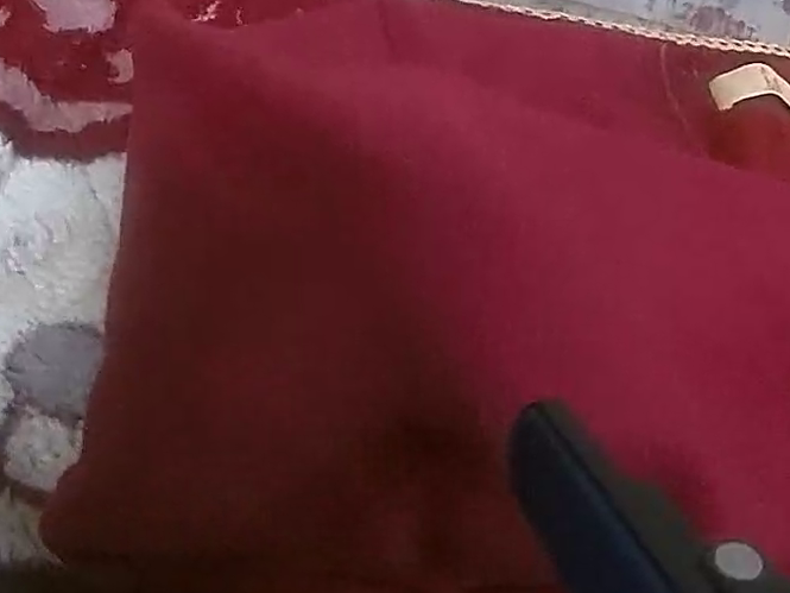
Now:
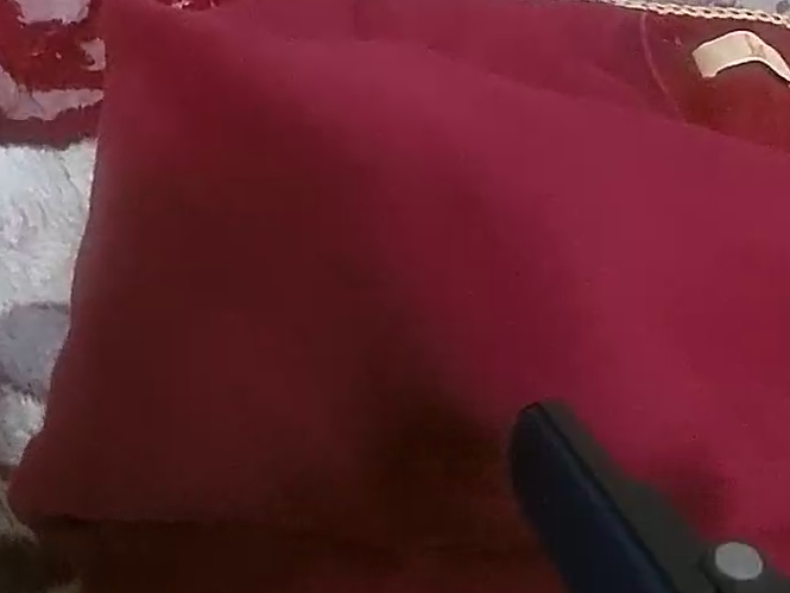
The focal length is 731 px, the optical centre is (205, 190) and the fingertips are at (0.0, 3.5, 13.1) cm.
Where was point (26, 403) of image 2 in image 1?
[54, 426]
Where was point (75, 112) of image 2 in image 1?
[101, 125]
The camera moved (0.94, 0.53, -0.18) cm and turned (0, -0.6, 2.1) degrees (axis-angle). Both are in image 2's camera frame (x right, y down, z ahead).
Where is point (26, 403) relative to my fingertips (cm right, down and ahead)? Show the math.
Same point in image 1: (54, 426)
Lens distortion: small
Without the rotation = (54, 426) rotated by (0, 0.6, -2.1) degrees = (71, 431)
Shift in x = 71 - 26 = 45 px
Pixels from centre = 71 - 205 = -134 px
Depth = (focal length * move right - pixels from centre * move ahead) / shift = (731 * 0.94 - (-134) * (-0.18)) / 45 = (687.14 - 24.12) / 45 = 663.02 / 45 = 14.7 cm
Right of the camera ~ -3.8 cm
Down from the camera ~ 4.5 cm
Offset = (right, down, depth) - fingertips = (-3.8, 4.5, 14.7) - (0.0, 3.5, 13.1) = (-3.8, 1.0, 1.6) cm
Would closing now pinch that exact spot? maybe
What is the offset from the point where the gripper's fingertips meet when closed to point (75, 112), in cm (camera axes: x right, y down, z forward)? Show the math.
Same point in image 1: (101, 125)
Lens distortion: small
Without the rotation = (101, 125) rotated by (0, 0.6, -2.1) degrees = (106, 129)
Shift in x = 106 - 75 = 31 px
Pixels from centre = 106 - 205 = -99 px
Depth = (focal length * move right - pixels from centre * move ahead) / shift = (731 * 0.94 - (-99) * (-0.18)) / 31 = (687.14 - 17.82) / 31 = 669.32 / 31 = 21.6 cm
Right of the camera = (x - centre x) * depth / focal length = (75 - 205) * 21.6 / 731 = -3.8 cm
Down from the camera = (y - centre y) * depth / focal length = (112 - 190) * 21.6 / 731 = -2.3 cm
Offset = (right, down, depth) - fingertips = (-3.8, -2.3, 21.6) - (0.0, 3.5, 13.1) = (-3.8, -5.8, 8.5) cm
Would closing now pinch that exact spot? no
